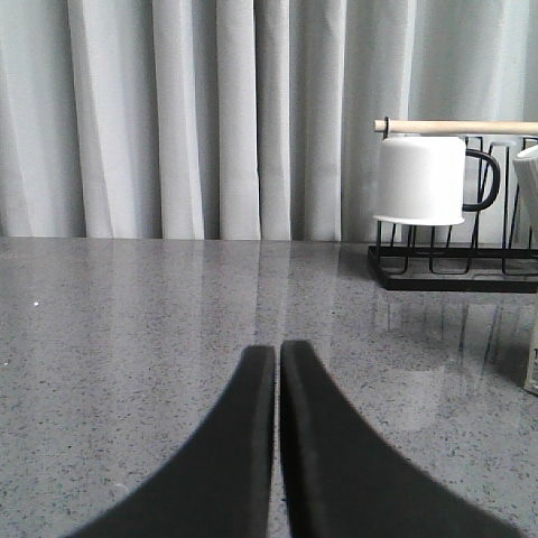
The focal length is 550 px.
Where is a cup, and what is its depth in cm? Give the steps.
Position in the image: (419, 191)
Edges: (435, 224), (439, 137)
Size in pixels = √((439 - 435)² + (224 - 137)²) = 87 px
Real size ≈ 8.7 cm
Depth = focal length × real size / size in pixels = 550 × 8.7 / 87 = 55.0 cm
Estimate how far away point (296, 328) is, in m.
0.49
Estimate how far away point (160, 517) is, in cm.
6.2
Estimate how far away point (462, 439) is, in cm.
34.0
